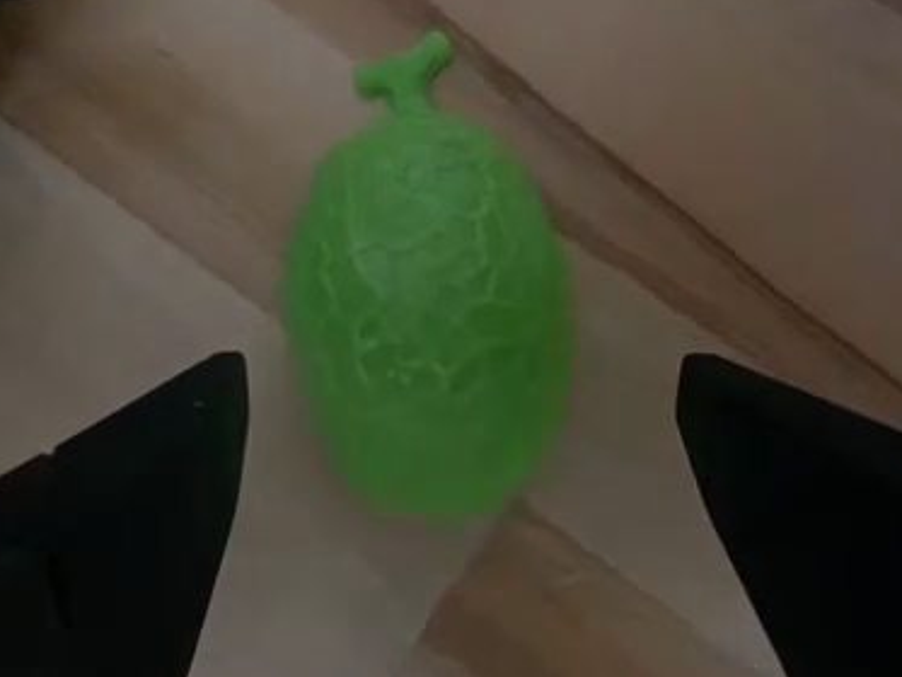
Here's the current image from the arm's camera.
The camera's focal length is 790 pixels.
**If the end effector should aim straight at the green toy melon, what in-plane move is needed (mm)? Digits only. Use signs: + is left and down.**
5, -15

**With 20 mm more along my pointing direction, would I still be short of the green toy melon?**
no

